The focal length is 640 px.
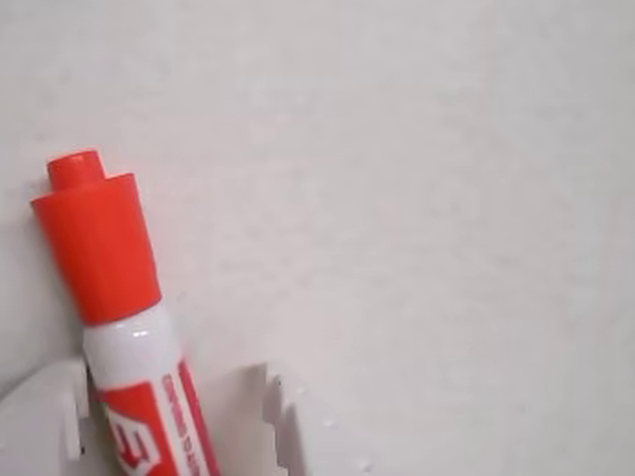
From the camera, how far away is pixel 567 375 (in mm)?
154

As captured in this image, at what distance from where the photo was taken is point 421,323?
14.5 cm

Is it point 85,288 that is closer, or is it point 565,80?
point 85,288

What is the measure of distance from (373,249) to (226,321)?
35 mm

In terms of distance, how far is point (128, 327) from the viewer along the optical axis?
12.0cm

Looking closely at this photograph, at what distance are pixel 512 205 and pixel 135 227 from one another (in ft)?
0.265

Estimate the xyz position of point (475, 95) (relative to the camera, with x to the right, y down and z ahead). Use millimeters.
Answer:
(32, -29, 143)

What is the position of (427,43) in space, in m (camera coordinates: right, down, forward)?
(0.022, -0.039, 0.140)

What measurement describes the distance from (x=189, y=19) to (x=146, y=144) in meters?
0.026

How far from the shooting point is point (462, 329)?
147mm

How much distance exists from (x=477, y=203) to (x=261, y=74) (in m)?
0.054

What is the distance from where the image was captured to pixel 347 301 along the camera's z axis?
14.1 cm

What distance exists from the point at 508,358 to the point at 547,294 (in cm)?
1.7

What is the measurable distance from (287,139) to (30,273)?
0.060 metres

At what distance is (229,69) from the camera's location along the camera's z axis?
131 millimetres

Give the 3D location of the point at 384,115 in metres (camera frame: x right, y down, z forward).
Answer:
(0.014, -0.025, 0.139)

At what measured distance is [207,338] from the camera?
0.135m

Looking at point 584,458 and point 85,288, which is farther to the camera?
point 584,458

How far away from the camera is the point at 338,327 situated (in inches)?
5.56

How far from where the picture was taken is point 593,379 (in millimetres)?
155
